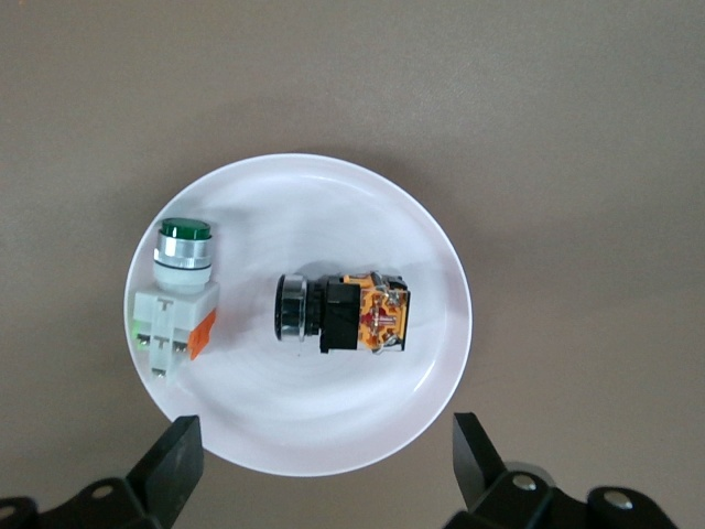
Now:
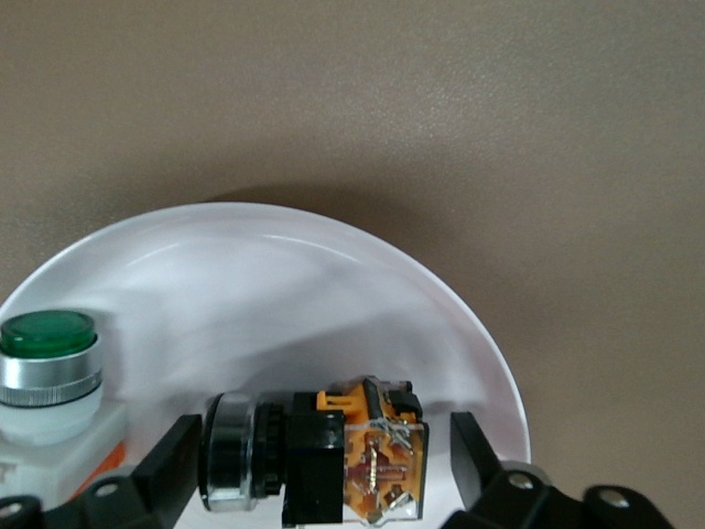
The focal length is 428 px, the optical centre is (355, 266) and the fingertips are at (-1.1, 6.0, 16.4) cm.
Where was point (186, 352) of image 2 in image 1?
[261, 251]
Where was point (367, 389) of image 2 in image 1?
[373, 277]
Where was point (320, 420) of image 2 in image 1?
[346, 288]
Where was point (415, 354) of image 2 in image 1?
[405, 258]
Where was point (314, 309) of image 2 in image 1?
[344, 225]
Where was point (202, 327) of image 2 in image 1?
[272, 235]
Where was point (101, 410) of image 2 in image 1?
[209, 283]
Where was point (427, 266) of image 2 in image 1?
[419, 201]
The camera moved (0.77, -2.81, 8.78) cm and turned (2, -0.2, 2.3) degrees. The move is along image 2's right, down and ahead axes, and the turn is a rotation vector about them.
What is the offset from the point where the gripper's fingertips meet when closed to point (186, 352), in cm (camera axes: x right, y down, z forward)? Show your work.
Match in image 1: (261, 251)
Lens distortion: small
Without the rotation = (261, 251) rotated by (-2, 0.2, -2.3) degrees = (262, 270)
Parallax in y = 270 - 352 = -82 px
Pixels from centre = 270 - 266 = 4 px
Depth = (focal length * move down - pixels from centre * move ahead) / parallax = (428 * (-2.81) - 4 * 8.78) / (-82) = (-1202.68 - 35.12) / (-82) = -1237.8 / (-82) = 15.1 cm
Right of the camera = (x - centre x) * depth / focal length = (186 - 355) * 15.1 / 428 = -6.0 cm
Down from the camera = (y - centre y) * depth / focal length = (352 - 266) * 15.1 / 428 = 3.0 cm
From the fingertips = (right, down, depth) - fingertips = (-6.0, 3.0, 15.1) - (-1.1, 6.0, 16.4) = (-4.9, -3.0, -1.3) cm
Between the fingers? no
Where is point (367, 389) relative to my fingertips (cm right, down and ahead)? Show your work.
Match in image 1: (373, 277)
Lens distortion: small
Without the rotation = (373, 277) rotated by (-2, 0.2, -2.3) degrees = (375, 291)
Parallax in y = 291 - 389 = -98 px
Pixels from centre = 291 - 266 = 25 px
Depth = (focal length * move down - pixels from centre * move ahead) / parallax = (428 * (-2.81) - 25 * 8.78) / (-98) = (-1202.68 - 219.5) / (-98) = -1422.18 / (-98) = 14.5 cm
Right of the camera = (x - centre x) * depth / focal length = (367 - 355) * 14.5 / 428 = 0.4 cm
Down from the camera = (y - centre y) * depth / focal length = (389 - 266) * 14.5 / 428 = 4.2 cm
From the fingertips = (right, down, depth) - fingertips = (0.4, 4.2, 14.5) - (-1.1, 6.0, 16.4) = (1.5, -1.8, -1.9) cm
Between the fingers? no
